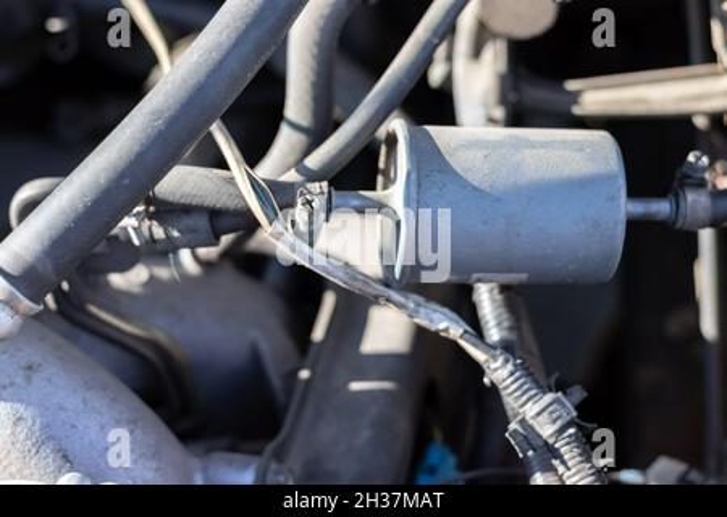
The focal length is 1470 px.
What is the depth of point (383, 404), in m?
0.606
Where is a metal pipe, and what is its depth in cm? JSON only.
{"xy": [651, 209], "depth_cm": 53.8}
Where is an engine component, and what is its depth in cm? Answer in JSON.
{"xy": [500, 204], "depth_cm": 50.3}
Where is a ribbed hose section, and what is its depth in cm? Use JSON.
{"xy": [511, 341], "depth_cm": 54.9}
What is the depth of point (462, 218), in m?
0.501
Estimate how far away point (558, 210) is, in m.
0.505
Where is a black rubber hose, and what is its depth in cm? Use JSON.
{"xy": [172, 194], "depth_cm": 52.0}
